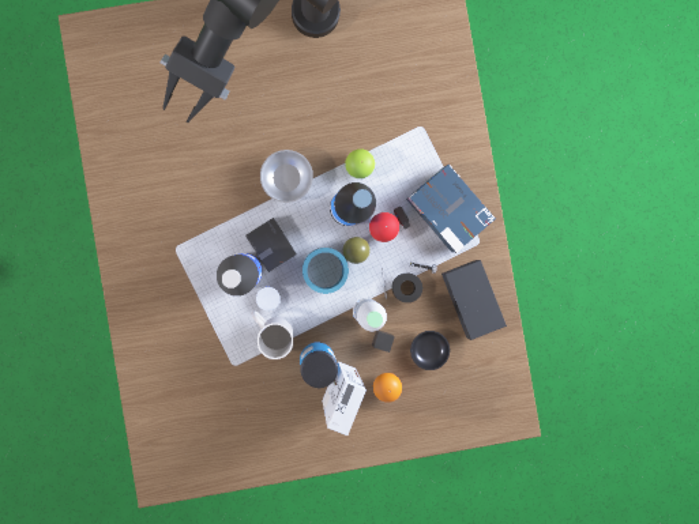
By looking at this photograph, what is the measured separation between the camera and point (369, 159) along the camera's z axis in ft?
4.264

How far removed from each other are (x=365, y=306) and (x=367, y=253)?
12.2cm

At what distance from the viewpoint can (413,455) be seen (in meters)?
1.382

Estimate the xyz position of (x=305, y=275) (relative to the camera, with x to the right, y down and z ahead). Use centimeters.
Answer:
(-9.0, 2.8, 130.0)

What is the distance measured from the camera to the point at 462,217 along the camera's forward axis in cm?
133.1

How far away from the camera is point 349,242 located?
1.308 m

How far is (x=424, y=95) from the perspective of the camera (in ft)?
4.464

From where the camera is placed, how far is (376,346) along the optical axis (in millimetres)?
1332

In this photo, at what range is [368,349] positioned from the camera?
1.366 m

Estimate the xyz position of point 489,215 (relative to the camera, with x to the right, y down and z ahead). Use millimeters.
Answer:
(291, -97, 1336)

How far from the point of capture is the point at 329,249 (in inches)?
51.29

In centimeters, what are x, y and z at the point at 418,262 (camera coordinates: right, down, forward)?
(14.8, 0.0, 136.9)

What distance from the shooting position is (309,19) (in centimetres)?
128.9

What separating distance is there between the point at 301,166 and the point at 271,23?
31.6 cm
